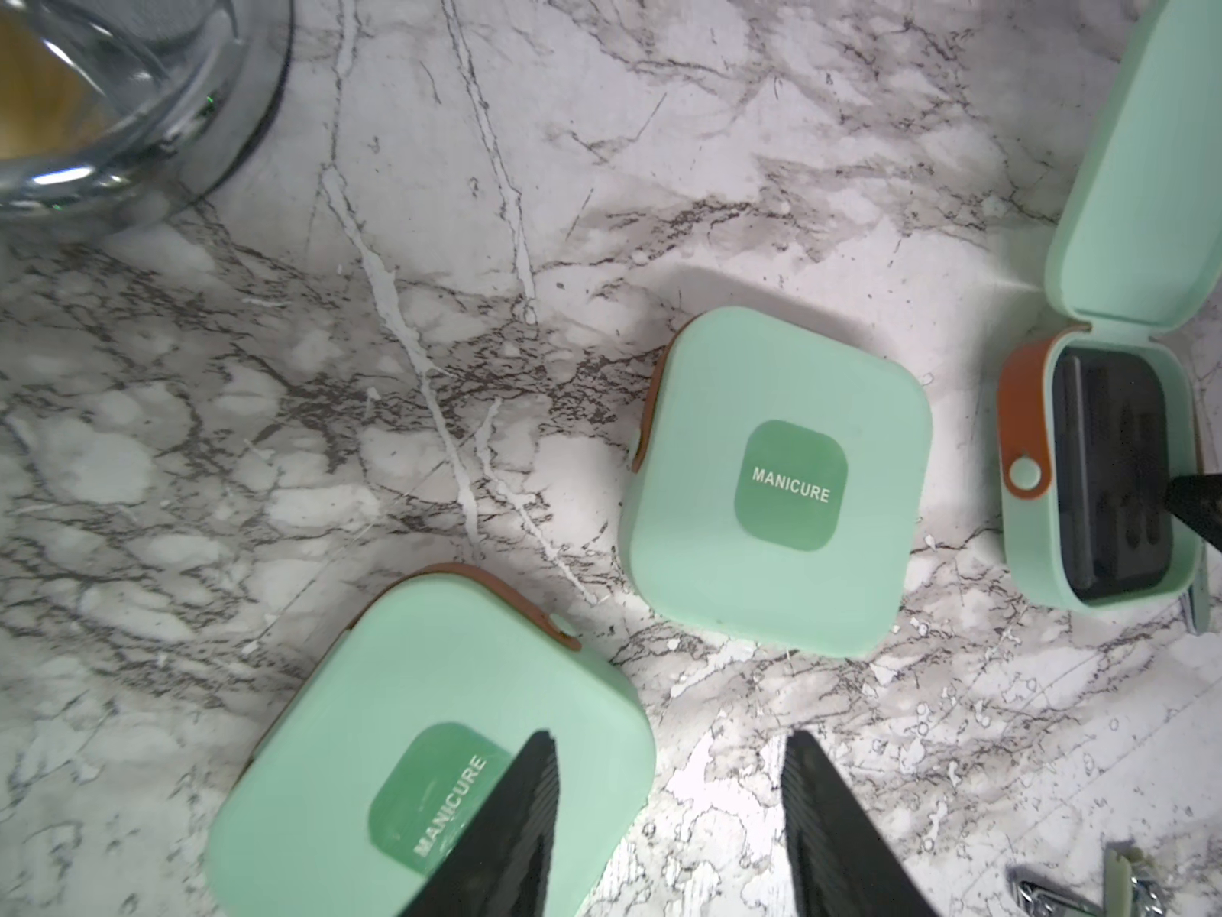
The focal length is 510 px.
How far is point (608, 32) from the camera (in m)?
0.194
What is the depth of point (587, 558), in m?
0.190
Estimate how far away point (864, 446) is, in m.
0.185
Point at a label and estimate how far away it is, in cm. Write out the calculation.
Pixel: (794, 463)
Edge pixels: (776, 543), (805, 428)
Apparent span = √((805 - 776)² + (543 - 428)²) = 119 px
True span ≈ 3.9 cm
Distance from the camera = focal length · true span / apparent span = 510 · 3.9 / 119 = 16.7 cm
